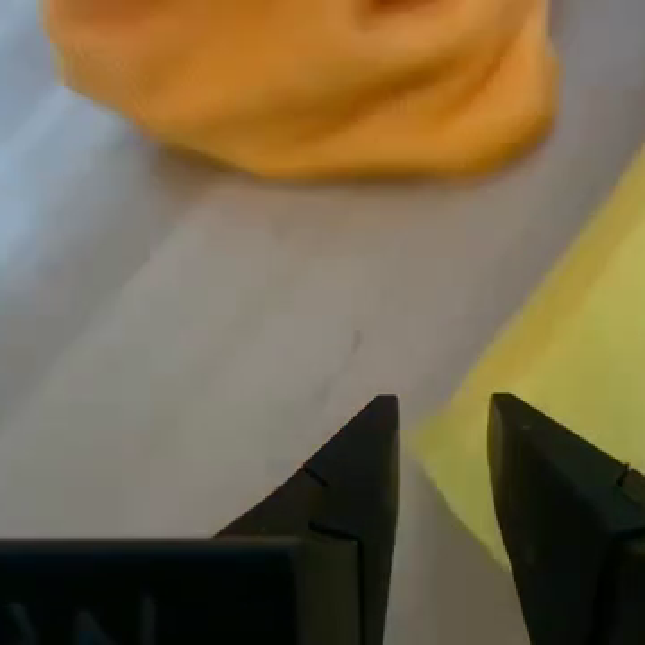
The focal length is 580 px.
Query: Given the gripper's current pointing direction, how far ahead of the fingertips is the towel at <438, 445>? Reply in plain English.
Result: Along the tool axis, the towel at <438, 445> sits beyond the tool tip by 2.3 cm.
